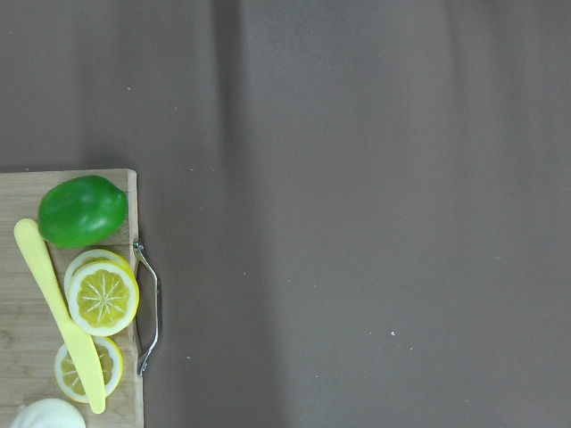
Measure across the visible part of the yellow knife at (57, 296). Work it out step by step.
Actual size ≈ 16.8 cm
Edge pixels: (22, 219), (105, 403)
Size in pixels = √((105 − 22)² + (403 − 219)²) = 202 px
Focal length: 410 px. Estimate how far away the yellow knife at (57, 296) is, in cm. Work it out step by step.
Depth = focal length × actual size / size in pixels = 410 × 16.8 / 202 = 34.1 cm
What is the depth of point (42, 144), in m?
0.369
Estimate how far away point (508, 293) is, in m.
0.344
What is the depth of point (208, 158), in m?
0.360
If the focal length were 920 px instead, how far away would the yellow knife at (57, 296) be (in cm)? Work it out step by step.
Depth = focal length × actual size / size in pixels = 920 × 16.8 / 202 = 76.5 cm
